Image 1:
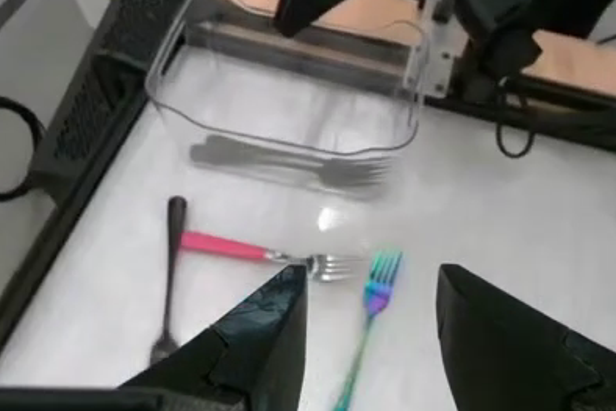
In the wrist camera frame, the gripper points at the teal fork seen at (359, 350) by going down.
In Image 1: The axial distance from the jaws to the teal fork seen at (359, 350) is 291 millimetres.
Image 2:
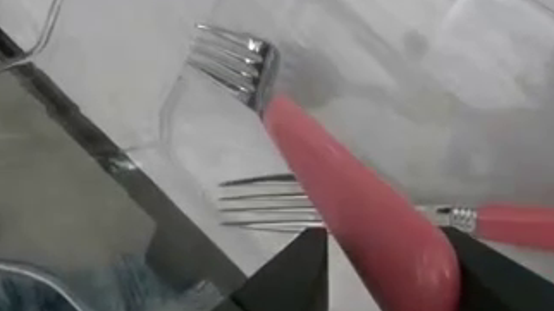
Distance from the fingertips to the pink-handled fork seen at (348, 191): 13 millimetres.
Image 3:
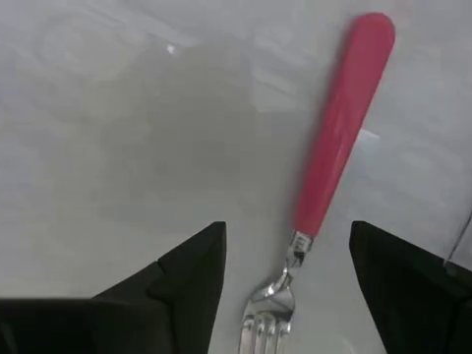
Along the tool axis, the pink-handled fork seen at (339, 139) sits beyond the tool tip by 36 millimetres.
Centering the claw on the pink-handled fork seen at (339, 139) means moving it 24 millimetres right and 24 millimetres up.
